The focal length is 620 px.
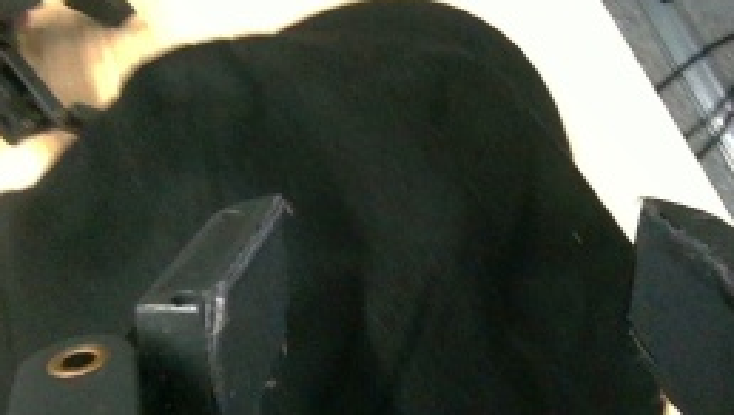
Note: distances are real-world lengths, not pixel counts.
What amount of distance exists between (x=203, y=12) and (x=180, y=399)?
1.431ft

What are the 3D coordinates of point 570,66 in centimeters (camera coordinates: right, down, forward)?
(15.9, -11.0, 47.6)

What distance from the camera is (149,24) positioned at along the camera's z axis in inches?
17.88

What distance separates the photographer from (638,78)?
1.569 feet

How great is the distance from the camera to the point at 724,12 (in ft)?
4.33

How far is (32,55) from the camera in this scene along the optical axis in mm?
434

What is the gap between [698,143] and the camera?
3.854 ft

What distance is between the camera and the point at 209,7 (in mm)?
465

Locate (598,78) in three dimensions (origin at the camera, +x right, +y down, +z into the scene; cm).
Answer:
(18.1, -10.1, 47.5)

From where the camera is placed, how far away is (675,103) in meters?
1.21

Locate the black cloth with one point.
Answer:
(408,271)

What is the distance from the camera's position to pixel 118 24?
0.45m

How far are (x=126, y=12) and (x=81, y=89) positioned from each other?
0.209 ft
